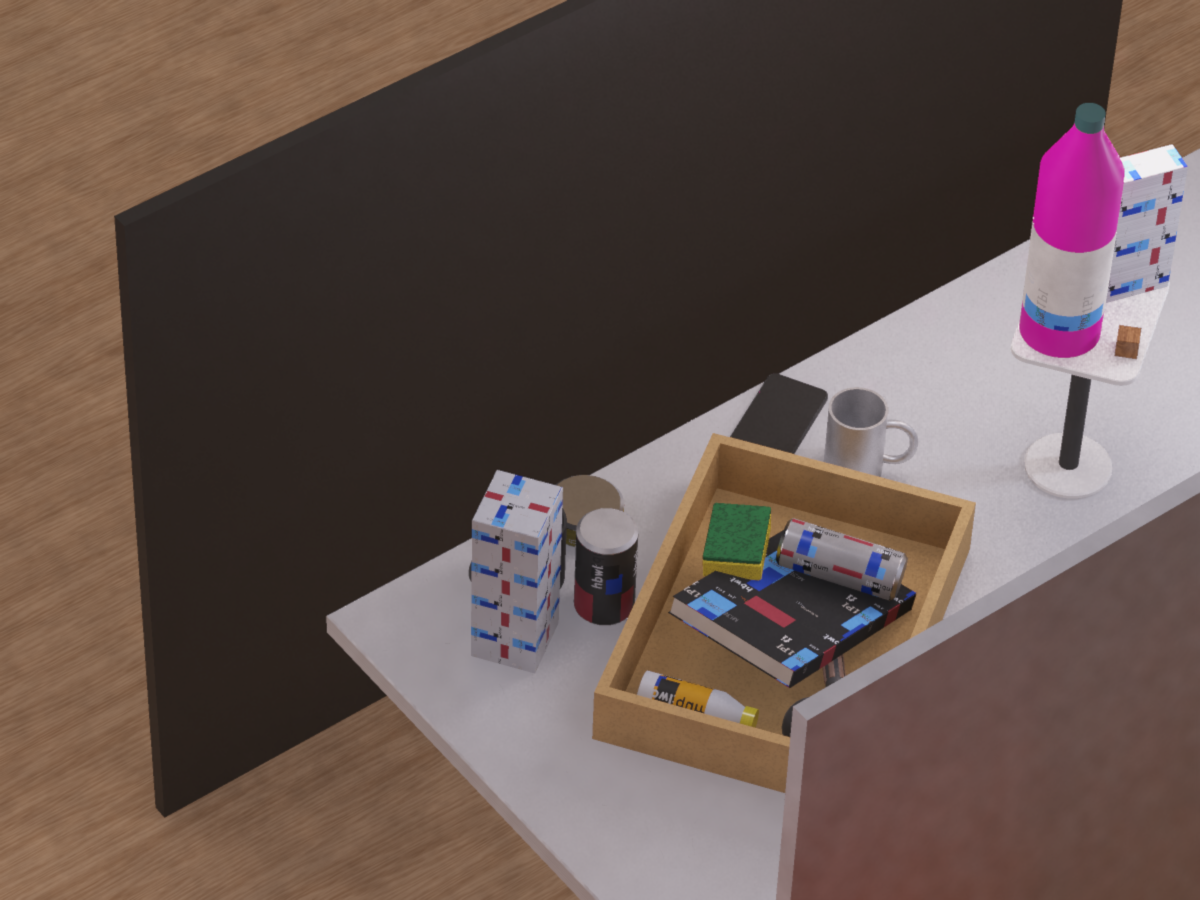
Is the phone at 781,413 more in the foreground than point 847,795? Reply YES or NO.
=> NO
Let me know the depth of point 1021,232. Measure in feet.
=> 19.4 feet
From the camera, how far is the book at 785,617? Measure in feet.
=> 15.5 feet
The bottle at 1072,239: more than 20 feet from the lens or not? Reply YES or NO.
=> NO
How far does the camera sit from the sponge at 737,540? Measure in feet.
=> 15.7 feet
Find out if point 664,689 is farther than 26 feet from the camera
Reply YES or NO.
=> NO
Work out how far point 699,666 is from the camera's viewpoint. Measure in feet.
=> 15.6 feet
